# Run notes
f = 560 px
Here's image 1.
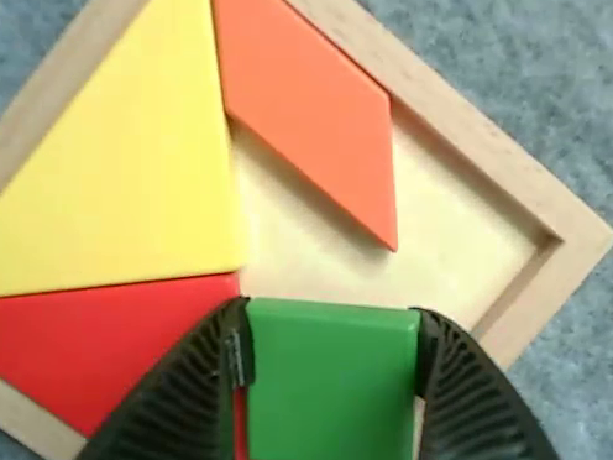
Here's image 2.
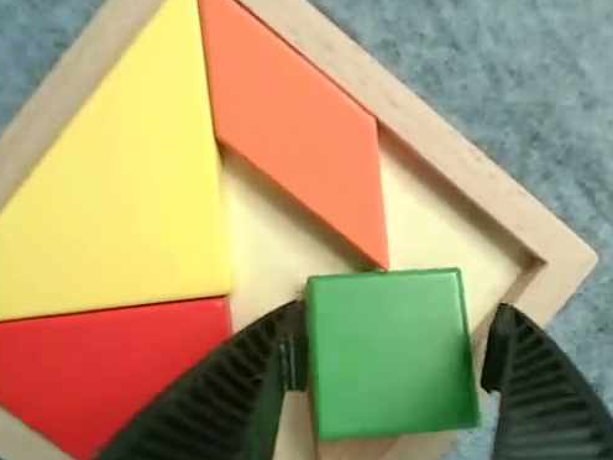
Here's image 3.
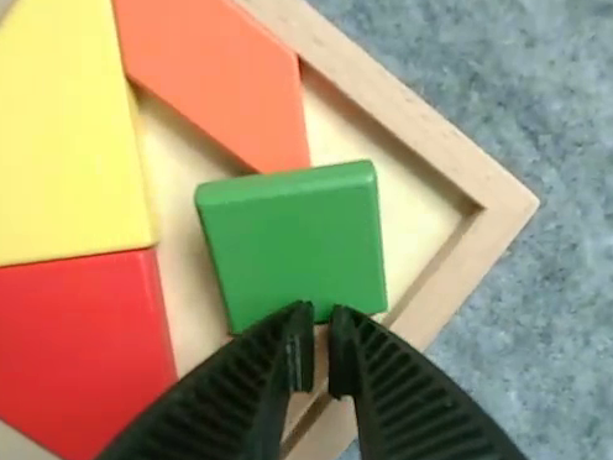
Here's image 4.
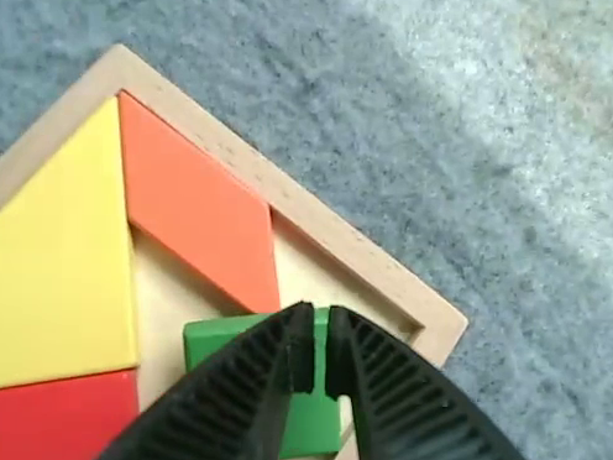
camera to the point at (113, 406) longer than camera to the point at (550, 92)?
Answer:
No
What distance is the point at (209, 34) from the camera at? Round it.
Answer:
16 cm
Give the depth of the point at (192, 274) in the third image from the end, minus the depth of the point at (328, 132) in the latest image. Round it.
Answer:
-4 cm
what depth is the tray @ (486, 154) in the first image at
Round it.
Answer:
12 cm
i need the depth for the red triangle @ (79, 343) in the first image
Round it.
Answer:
13 cm
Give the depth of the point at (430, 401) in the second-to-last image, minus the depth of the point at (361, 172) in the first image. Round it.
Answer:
-3 cm
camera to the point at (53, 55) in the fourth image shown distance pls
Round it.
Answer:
16 cm
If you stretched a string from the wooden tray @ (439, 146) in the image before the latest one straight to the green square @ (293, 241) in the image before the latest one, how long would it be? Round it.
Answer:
4 cm
